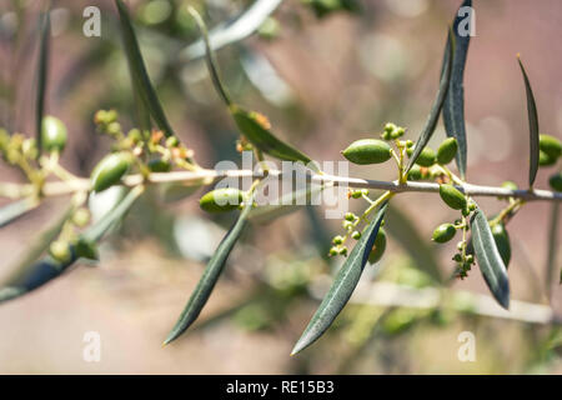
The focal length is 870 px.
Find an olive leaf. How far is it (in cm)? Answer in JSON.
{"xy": [210, 275], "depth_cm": 26.4}
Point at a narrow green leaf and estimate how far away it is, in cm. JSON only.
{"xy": [341, 285], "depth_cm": 25.2}
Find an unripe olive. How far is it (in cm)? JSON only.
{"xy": [367, 151], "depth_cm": 25.9}
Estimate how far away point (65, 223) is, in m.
0.306
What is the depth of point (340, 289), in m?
0.252
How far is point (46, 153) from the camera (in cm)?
32.1
